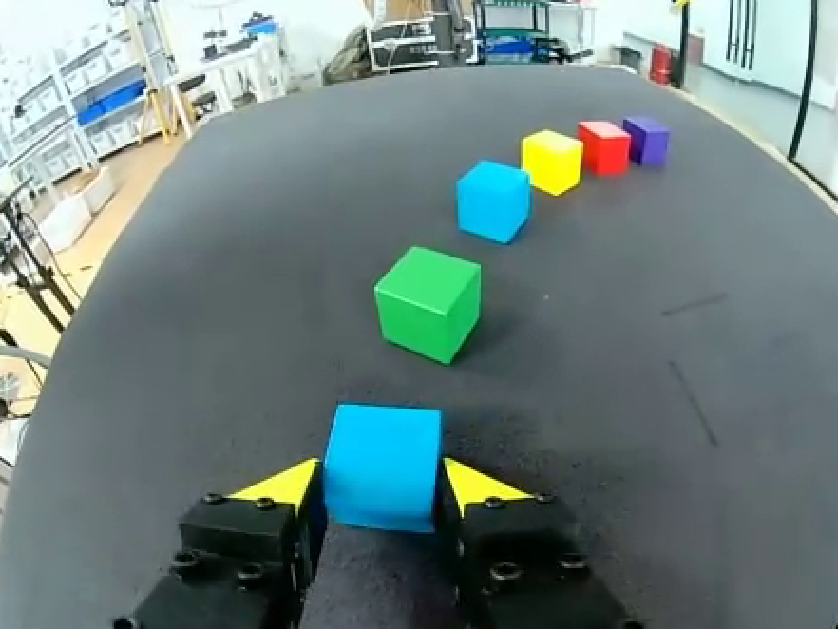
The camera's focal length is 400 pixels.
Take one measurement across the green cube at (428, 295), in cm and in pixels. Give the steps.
True span ≈ 4.0 cm
Opposite edges: (408, 349), (445, 253)
Span in pixels = √((445 - 408)² + (349 - 253)²) = 103 px
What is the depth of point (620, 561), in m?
0.093
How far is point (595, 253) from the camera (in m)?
0.190
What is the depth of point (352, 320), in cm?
17.8
